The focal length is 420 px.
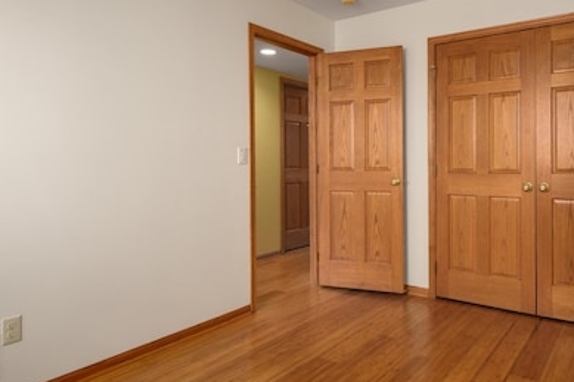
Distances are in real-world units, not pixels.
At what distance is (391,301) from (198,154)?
188 cm

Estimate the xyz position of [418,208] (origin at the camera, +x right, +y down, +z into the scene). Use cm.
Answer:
(112, 15, 347)

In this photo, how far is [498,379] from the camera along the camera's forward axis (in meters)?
2.08

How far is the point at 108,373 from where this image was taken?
250 centimetres

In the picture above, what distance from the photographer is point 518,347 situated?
7.95ft

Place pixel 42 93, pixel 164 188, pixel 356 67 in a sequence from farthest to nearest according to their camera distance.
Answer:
pixel 356 67
pixel 164 188
pixel 42 93

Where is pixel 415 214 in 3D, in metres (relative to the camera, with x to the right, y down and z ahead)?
(1.10, 0.20, 3.50)

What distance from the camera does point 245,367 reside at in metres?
2.44

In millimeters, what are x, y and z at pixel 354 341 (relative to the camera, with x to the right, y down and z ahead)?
(438, 930, 2668)

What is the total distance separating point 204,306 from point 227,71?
162 centimetres

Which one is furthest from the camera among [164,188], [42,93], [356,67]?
[356,67]

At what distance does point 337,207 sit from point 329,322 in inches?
42.2

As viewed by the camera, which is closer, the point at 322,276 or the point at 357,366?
the point at 357,366

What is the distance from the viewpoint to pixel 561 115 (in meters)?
2.62

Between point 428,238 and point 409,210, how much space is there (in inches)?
11.3

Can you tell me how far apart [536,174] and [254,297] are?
225cm

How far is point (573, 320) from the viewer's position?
2.68 m

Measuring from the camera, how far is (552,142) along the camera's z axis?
105 inches

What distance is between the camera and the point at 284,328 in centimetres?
297

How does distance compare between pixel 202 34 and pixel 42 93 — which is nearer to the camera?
pixel 42 93

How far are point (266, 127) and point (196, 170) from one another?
8.53 feet

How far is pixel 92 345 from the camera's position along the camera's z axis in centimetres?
248

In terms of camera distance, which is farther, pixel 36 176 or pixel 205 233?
pixel 205 233
